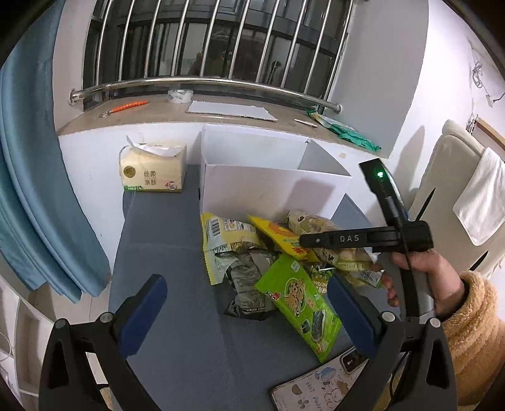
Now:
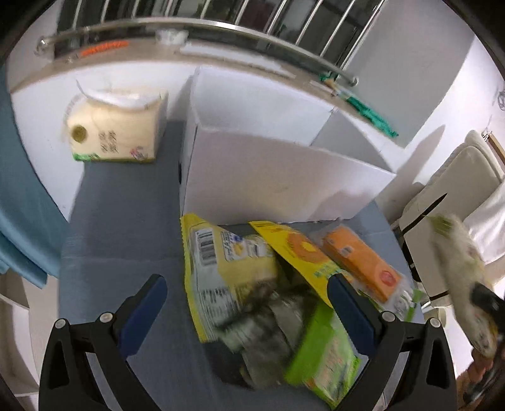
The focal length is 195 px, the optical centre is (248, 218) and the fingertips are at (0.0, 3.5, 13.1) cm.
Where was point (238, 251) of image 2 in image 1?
[232, 226]
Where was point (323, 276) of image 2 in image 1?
[288, 242]
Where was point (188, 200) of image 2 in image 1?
[204, 207]
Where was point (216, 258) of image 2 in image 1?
[220, 230]
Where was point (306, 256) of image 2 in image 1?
[280, 232]
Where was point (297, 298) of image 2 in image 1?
[271, 253]
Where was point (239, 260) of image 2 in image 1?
[232, 230]
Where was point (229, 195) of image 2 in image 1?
[228, 202]
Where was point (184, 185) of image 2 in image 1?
[202, 199]
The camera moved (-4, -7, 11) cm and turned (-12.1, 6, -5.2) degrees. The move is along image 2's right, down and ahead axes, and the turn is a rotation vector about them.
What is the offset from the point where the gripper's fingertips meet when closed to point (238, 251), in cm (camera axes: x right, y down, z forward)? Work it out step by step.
Match in image 1: (232, 226)
Lens distortion: small
With the camera's turn undone = (232, 226) rotated by (12.1, -6, 5.2) degrees = (212, 182)
Shift in y = 182 − 251 = -69 px
Pixels from centre = 182 − 218 = -36 px
Depth = (focal length × move down − pixels from centre × move ahead) / shift = (195 × (-7) − (-36) × 11) / (-69) = (-1365 − (-396)) / (-69) = -969 / (-69) = 14.0 cm
Right of the camera = (x − centre x) × depth / focal length = (238 − 248) × 14.0 / 195 = -0.7 cm
Down from the camera = (y − centre y) × depth / focal length = (251 − 218) × 14.0 / 195 = 2.4 cm
From the fingertips = (right, down, depth) − fingertips = (-0.7, 2.4, 14.0) − (0.0, 3.5, 13.1) = (-0.7, -1.1, 0.9) cm
Is that point where the fingertips would close? maybe
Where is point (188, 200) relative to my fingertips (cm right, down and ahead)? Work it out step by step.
Match in image 1: (204, 207)
Lens distortion: small
With the camera's turn undone = (204, 207) rotated by (12.1, -6, 5.2) degrees = (183, 158)
Shift in y = 158 − 200 = -42 px
Pixels from centre = 158 − 218 = -60 px
Depth = (focal length × move down − pixels from centre × move ahead) / shift = (195 × (-7) − (-60) × 11) / (-42) = (-1365 − (-660)) / (-42) = -705 / (-42) = 16.8 cm
Right of the camera ≈ -5.4 cm
Down from the camera ≈ -1.6 cm
From the fingertips = (right, down, depth) − fingertips = (-5.4, -1.6, 16.8) − (0.0, 3.5, 13.1) = (-5.4, -5.1, 3.7) cm
Is that point where the fingertips would close? no
